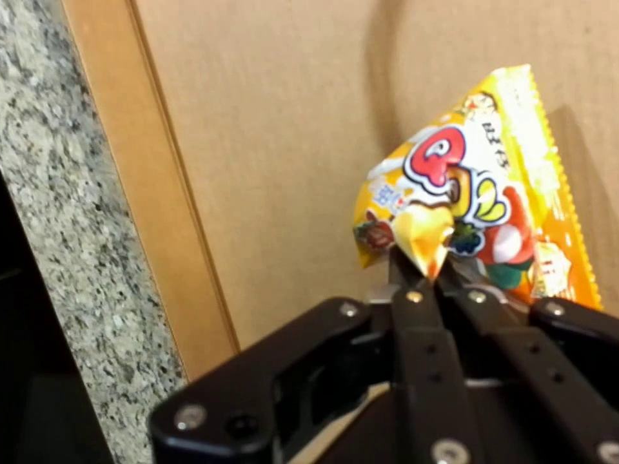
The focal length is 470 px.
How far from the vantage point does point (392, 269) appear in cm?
15.3

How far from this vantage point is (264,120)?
0.817 ft

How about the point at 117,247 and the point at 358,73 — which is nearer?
the point at 358,73

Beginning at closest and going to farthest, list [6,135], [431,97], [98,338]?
[431,97] → [6,135] → [98,338]

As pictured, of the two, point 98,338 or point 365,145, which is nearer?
point 365,145

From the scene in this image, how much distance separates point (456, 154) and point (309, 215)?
4.83 inches

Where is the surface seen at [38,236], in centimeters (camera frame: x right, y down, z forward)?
(-19.2, 0.3, 34.9)

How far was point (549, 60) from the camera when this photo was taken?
19.1cm

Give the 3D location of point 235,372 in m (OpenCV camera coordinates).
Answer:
(-0.015, 0.029, 0.098)

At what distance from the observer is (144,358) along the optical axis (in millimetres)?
345

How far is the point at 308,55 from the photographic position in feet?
0.75

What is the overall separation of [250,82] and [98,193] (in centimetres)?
13.6

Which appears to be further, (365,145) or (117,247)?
(117,247)

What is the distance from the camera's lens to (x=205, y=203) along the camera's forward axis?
280mm

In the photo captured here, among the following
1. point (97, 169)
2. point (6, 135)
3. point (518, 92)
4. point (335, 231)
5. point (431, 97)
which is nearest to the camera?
point (518, 92)

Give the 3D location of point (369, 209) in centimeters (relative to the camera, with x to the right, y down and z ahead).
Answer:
(2.0, -0.7, 15.2)

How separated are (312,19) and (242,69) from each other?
45mm

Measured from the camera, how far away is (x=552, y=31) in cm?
18.8

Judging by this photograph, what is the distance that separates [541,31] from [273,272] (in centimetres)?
17.9

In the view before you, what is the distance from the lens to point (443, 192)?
14.3 cm

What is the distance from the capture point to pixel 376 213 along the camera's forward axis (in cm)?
15.0

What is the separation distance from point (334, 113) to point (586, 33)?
11.2 centimetres

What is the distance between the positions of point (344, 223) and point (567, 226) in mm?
121
